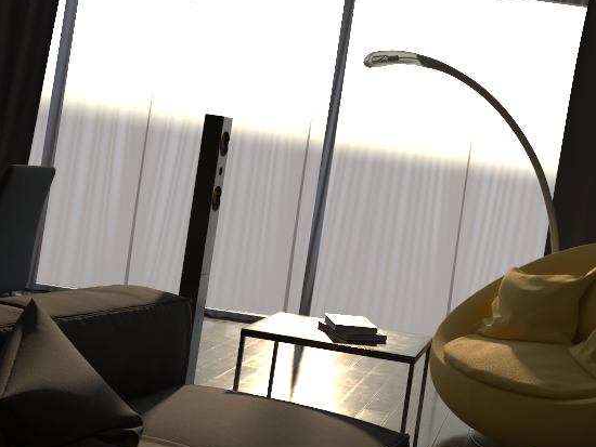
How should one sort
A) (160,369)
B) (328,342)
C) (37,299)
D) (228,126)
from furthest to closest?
(228,126), (328,342), (160,369), (37,299)

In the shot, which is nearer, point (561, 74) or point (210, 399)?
point (210, 399)

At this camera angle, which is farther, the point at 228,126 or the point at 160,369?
the point at 228,126

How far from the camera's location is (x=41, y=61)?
6.67 meters

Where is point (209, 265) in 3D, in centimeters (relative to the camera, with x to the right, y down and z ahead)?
(-32, 15, 363)

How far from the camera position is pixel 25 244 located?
4379 millimetres

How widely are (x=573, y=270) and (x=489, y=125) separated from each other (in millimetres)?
1762

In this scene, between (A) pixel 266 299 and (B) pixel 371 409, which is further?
(A) pixel 266 299

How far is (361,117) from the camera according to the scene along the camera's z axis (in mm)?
6481

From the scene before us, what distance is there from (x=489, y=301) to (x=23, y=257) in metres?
2.23

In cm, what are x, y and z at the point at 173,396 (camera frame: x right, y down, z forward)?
(-35, 50, 292)

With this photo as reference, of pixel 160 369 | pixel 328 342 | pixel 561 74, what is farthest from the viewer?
pixel 561 74

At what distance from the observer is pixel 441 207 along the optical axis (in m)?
6.40

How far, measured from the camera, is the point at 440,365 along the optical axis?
4.38 meters

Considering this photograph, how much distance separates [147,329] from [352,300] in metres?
3.63

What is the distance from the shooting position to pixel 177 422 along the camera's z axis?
8.47 feet

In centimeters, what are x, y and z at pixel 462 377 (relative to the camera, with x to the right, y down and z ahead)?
(72, 67, 417)

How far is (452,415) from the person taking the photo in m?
4.74

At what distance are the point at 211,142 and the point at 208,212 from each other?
255mm

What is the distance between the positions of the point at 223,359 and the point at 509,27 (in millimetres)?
2884

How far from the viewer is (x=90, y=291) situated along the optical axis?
3020mm

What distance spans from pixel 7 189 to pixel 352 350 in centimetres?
171

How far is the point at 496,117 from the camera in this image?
629 centimetres
